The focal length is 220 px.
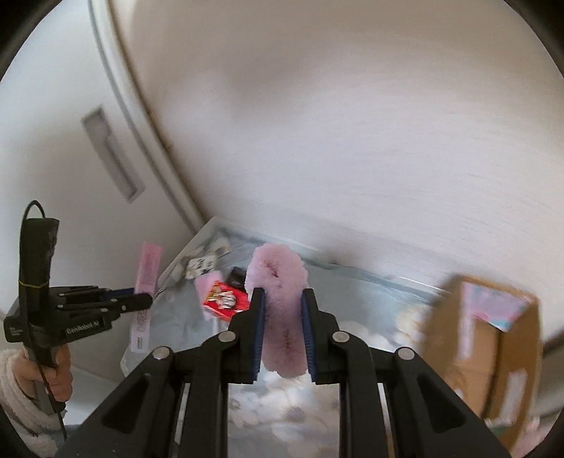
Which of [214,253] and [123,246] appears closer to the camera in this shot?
[123,246]

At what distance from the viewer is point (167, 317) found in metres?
0.376

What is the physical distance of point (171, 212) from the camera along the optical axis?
0.429 metres

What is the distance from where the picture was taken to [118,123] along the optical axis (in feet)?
0.865

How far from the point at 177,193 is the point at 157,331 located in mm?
286

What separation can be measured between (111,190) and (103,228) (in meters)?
0.073

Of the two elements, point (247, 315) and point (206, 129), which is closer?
point (247, 315)

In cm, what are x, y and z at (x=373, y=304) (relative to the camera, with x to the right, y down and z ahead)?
(14.6, 10.1, 31.0)

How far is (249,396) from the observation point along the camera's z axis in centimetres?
26.2

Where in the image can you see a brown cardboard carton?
[490,356]

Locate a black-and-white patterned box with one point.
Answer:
(200, 264)

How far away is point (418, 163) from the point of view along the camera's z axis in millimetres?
147

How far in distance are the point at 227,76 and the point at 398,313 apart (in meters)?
0.391

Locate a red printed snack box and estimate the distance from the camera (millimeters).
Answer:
[226, 300], 311 millimeters

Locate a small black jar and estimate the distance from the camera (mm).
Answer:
(237, 276), 353 mm

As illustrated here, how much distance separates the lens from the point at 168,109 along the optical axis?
260 mm

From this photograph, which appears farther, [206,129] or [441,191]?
[206,129]

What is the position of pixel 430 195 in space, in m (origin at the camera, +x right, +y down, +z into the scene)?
(0.134, -0.040, 0.159)

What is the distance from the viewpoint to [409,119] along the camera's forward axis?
12.6 cm

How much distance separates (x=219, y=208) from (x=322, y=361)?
0.374 metres

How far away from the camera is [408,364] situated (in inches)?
2.19
